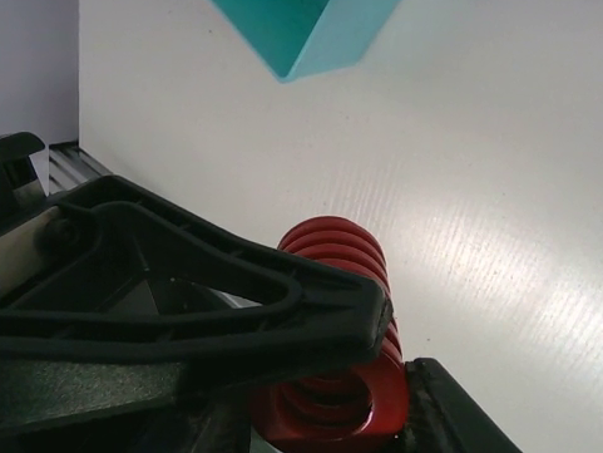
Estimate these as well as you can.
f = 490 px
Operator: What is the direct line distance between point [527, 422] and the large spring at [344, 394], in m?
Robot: Best guess: 0.282 m.
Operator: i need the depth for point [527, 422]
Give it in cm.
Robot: Close to 31.2 cm.
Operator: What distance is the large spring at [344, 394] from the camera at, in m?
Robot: I'd estimate 0.085 m.
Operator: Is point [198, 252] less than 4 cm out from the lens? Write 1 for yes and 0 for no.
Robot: 0
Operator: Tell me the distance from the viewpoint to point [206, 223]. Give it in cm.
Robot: That's 10.2 cm.
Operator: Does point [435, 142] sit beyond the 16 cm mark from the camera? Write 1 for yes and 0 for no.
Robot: 1
